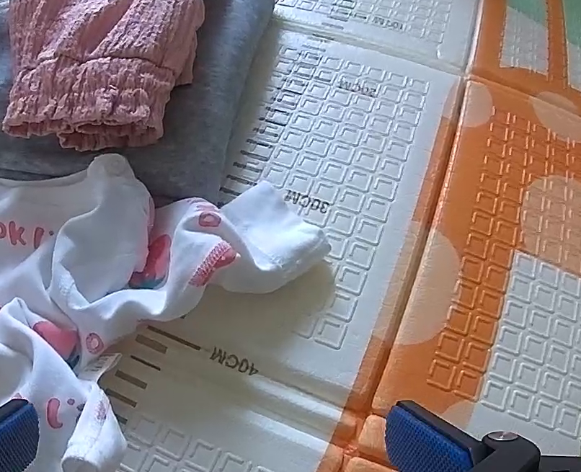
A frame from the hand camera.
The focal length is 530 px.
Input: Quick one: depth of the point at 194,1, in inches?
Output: 12.4 inches from the camera.
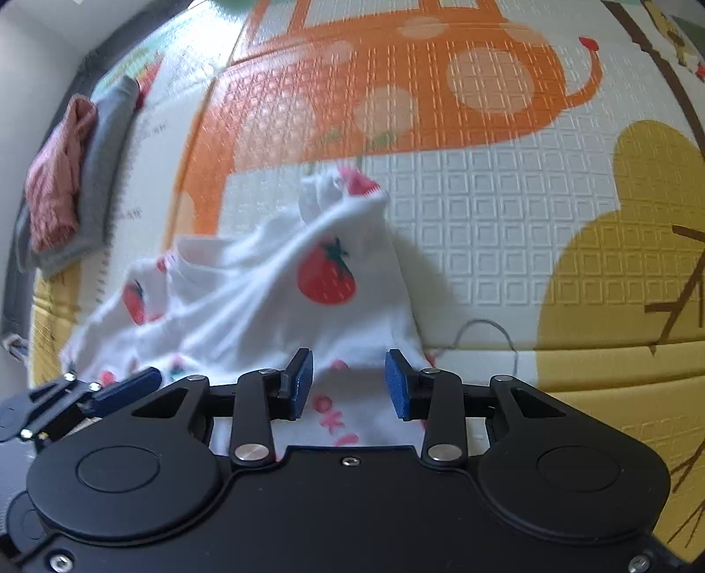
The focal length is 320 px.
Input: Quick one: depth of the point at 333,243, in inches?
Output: 6.9 inches from the camera.
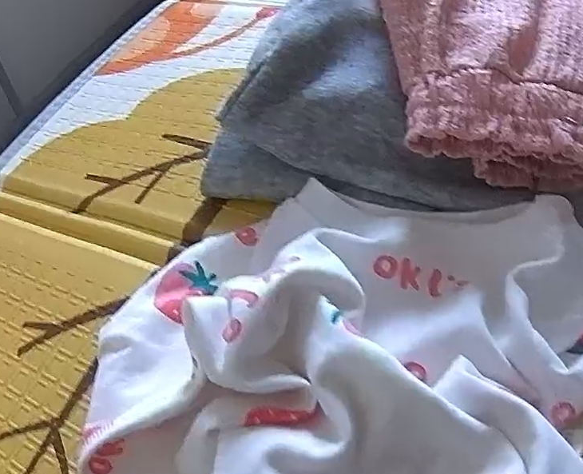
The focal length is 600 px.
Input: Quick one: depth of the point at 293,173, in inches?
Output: 13.4 inches from the camera.
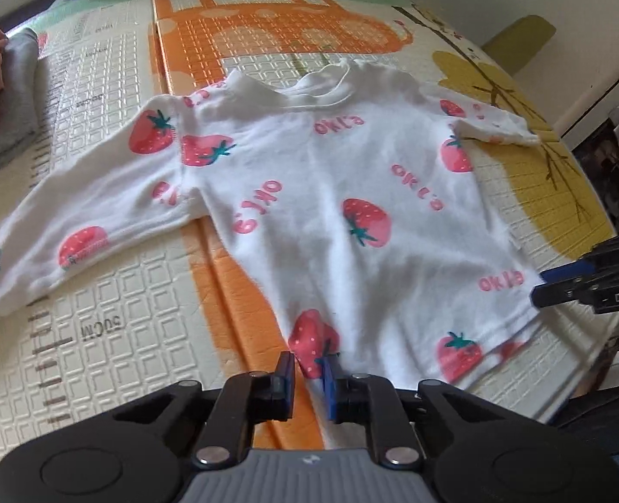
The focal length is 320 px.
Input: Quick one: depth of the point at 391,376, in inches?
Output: 6.9 inches from the camera.
